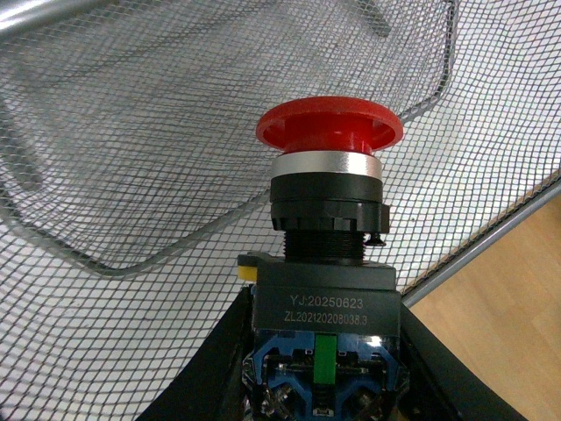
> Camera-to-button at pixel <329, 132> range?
About 8.0 cm
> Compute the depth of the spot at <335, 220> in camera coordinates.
About 7.7 cm
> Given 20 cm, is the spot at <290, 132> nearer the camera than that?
Yes
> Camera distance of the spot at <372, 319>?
About 7.5 cm
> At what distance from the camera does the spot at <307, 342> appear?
About 7.6 cm
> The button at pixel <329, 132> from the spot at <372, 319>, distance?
About 4.2 cm
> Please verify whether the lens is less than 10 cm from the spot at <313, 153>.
Yes
